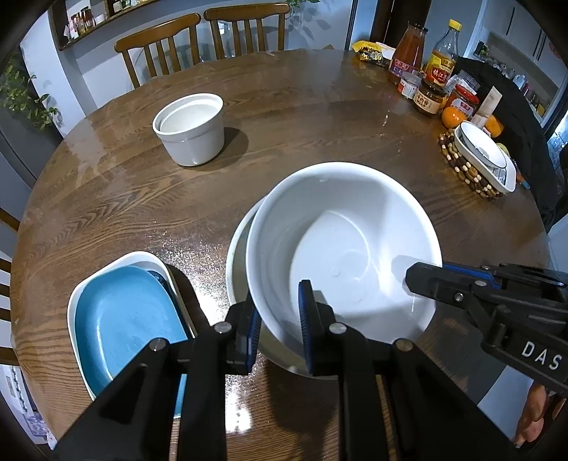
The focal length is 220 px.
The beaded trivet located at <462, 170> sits 26 cm from the camera.
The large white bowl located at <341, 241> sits 15 cm from the camera.
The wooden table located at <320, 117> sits 30 cm from the camera.
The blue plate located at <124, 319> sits 15 cm from the camera.
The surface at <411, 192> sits 24 cm from the camera.
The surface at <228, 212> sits 22 cm from the camera.
